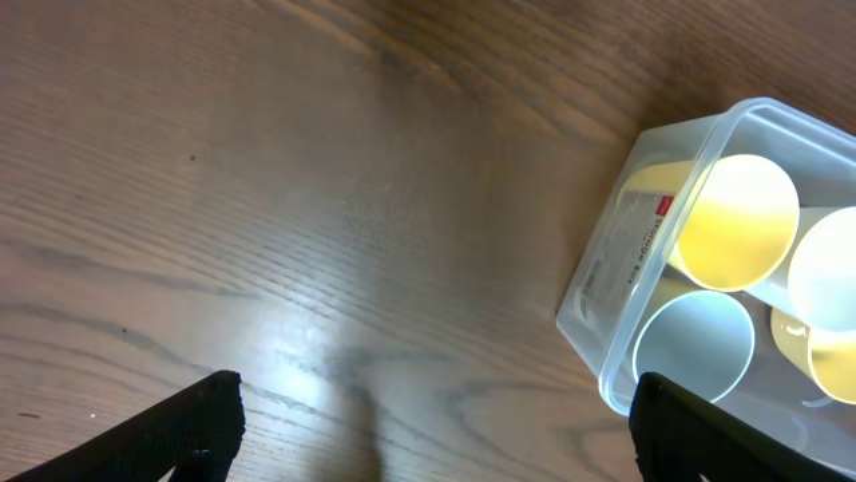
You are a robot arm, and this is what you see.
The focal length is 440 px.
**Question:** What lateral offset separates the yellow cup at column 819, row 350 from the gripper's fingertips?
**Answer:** Around 0.281 m right.

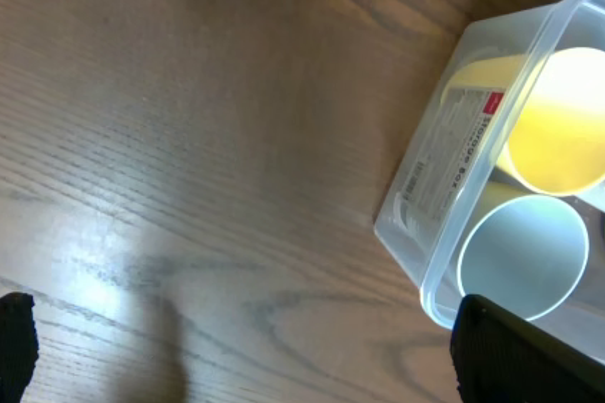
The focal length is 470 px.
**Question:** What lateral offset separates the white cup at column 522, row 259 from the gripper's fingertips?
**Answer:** Around 0.174 m right.

